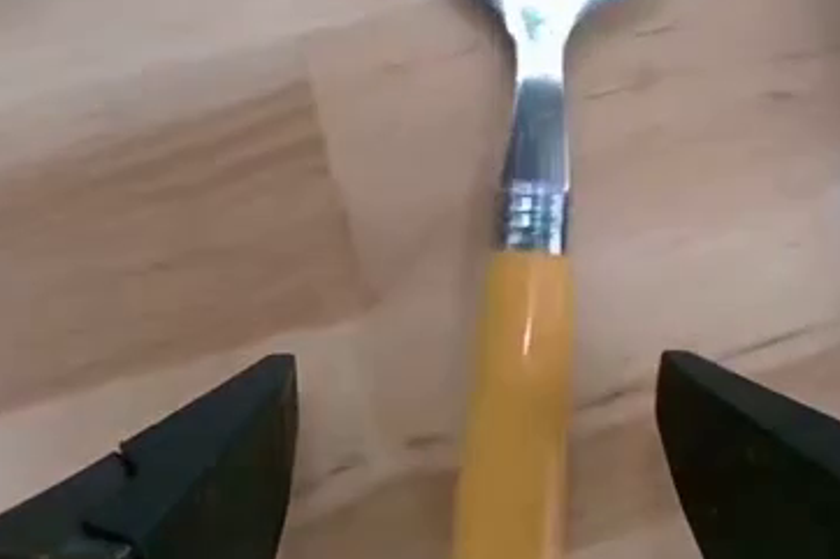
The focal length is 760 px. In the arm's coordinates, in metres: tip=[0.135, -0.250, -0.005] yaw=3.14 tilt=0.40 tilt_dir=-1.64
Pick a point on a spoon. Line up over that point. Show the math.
Spoon: at (523, 233)
Where the gripper would land: (485, 382)
Error right in the image ≈ 0.006 m
Error up in the image ≈ 0.022 m
Image right, in the arm's axes = (cos(yaw), sin(yaw)) = (cos(3.14), sin(3.14)) = (-1.000, 0.002)
Image up, in the arm's axes = (-sin(yaw), cos(yaw)) = (-0.002, -1.000)
Move = error right · image right + error up · image up = 0.006 · (-1.000, 0.002) + 0.022 · (-0.002, -1.000) = (-0.006, -0.022) m
Goal = tip + move = (0.135, -0.250) + (-0.006, -0.022) = (0.129, -0.272) m
Length of the move = √((-0.006)² + (-0.022)²) = 0.023 m
Lined up already (within 0.02 m)? 0.023 ≥ 0.02, so no
